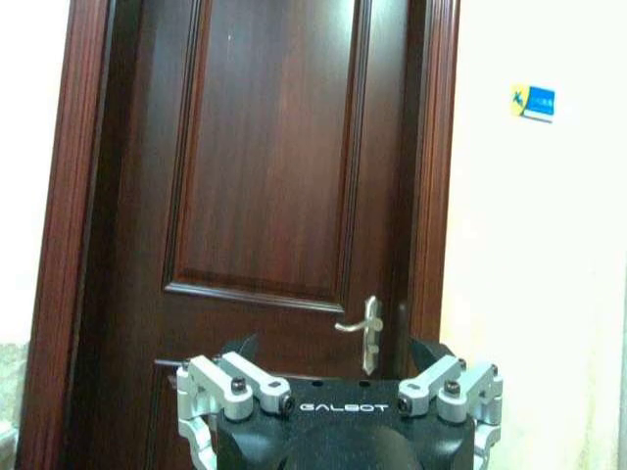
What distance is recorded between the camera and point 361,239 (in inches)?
30.64

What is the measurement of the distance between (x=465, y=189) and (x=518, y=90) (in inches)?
9.04

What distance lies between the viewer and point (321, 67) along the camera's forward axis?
788 mm

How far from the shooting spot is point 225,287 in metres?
0.73

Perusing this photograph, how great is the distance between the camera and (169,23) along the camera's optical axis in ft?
2.42

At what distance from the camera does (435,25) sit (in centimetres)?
72.2

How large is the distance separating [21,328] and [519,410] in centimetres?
101.4

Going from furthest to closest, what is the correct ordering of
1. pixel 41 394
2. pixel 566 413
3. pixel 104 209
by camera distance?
pixel 566 413 > pixel 104 209 > pixel 41 394

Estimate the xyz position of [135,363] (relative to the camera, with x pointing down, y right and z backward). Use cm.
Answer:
(21.0, -39.6, -68.4)

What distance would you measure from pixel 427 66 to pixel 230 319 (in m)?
0.62

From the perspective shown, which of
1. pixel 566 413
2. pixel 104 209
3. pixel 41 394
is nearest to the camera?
pixel 41 394

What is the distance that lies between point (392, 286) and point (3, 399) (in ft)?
2.52

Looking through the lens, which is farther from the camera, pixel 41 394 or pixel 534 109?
pixel 534 109

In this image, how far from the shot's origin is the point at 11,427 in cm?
55.8

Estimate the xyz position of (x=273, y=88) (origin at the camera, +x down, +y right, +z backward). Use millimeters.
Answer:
(-265, -108, -769)

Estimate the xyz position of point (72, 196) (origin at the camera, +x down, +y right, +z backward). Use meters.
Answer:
(-0.053, -0.459, -0.591)

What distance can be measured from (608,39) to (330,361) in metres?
0.90

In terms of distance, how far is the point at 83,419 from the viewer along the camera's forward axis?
2.064ft

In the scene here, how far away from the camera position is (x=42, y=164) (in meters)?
0.61

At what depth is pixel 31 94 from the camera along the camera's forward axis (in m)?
0.61

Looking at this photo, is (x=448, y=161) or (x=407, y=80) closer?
(x=448, y=161)

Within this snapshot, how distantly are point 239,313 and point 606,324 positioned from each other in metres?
0.85

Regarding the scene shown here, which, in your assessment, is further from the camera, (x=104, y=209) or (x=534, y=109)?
(x=534, y=109)
